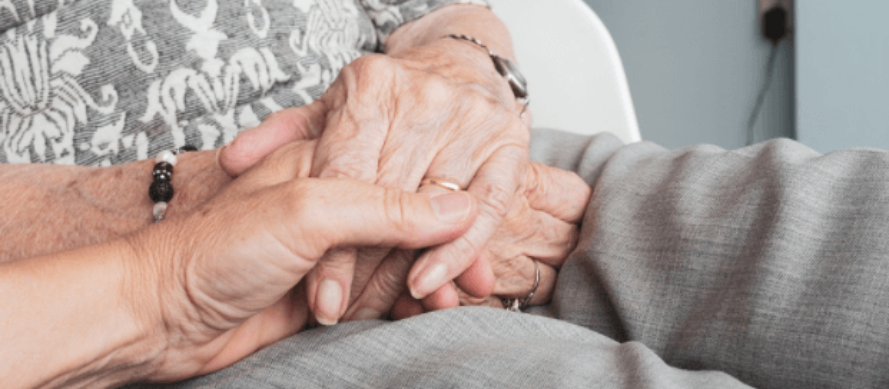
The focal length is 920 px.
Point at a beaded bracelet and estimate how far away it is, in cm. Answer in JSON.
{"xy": [165, 179], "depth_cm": 40.3}
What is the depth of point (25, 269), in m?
0.30
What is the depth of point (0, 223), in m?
0.39
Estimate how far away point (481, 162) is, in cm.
42.0
